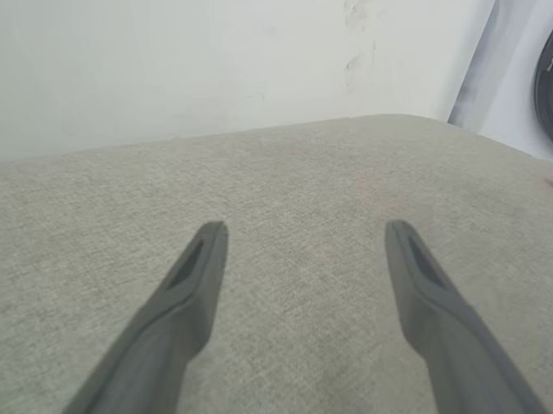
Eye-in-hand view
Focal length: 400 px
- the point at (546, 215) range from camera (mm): 293
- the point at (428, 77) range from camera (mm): 923
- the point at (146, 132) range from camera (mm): 529
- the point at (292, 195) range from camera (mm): 261
